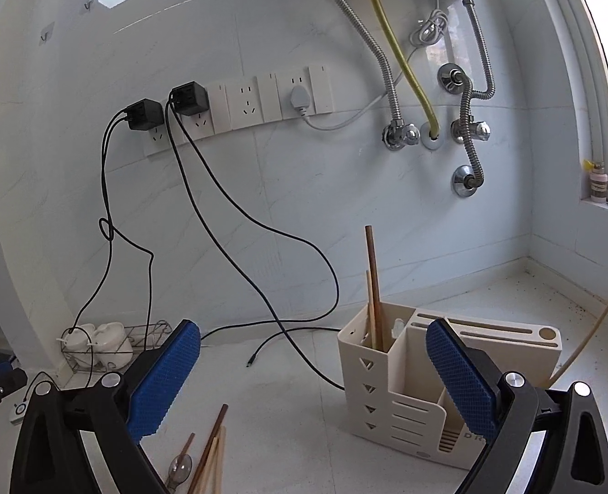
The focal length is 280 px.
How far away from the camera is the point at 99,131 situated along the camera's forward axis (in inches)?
16.12

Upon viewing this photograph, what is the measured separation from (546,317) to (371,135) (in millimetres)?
487

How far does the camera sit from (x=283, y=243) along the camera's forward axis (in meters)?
0.504

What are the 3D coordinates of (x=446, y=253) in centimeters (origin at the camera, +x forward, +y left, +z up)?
(52.7, -29.4, -1.4)

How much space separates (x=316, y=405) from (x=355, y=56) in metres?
0.566

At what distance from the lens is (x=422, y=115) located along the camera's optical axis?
1.422ft

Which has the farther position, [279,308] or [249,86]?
[279,308]

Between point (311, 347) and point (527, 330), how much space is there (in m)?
0.379

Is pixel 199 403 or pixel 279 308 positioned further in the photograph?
pixel 279 308

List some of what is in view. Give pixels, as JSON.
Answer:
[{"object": "cream utensil holder", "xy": [411, 394]}]

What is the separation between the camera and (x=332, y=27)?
1.240 ft

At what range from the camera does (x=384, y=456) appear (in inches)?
10.15

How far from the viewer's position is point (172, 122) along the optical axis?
41.3cm

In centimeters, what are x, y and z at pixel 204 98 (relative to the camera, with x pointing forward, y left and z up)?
(38.9, 16.3, 23.9)

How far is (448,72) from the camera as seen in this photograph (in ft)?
1.305

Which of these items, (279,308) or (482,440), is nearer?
(482,440)

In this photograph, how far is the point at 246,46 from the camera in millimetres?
384

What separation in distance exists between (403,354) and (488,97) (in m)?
0.460
